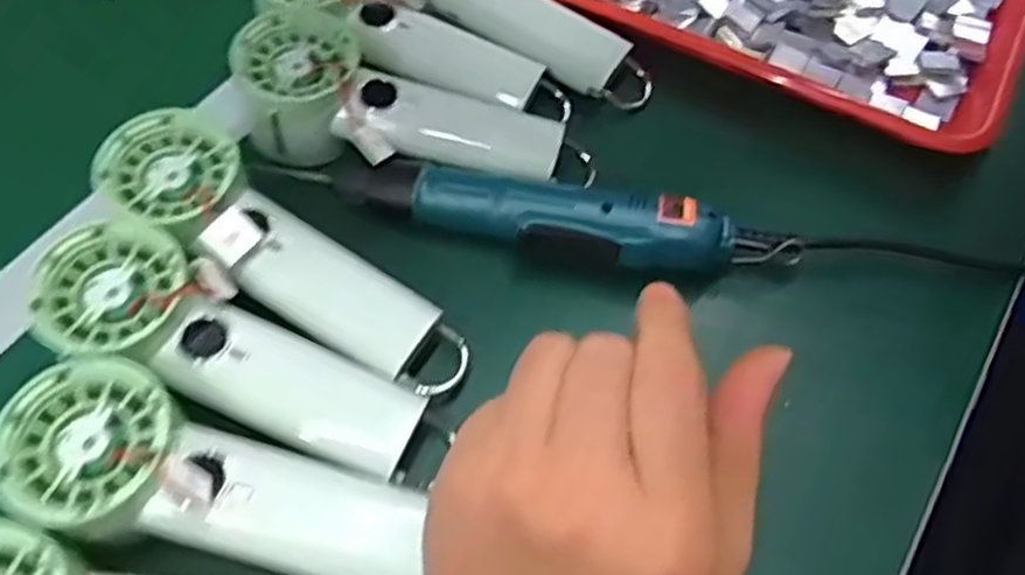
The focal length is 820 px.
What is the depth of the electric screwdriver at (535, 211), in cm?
41.4
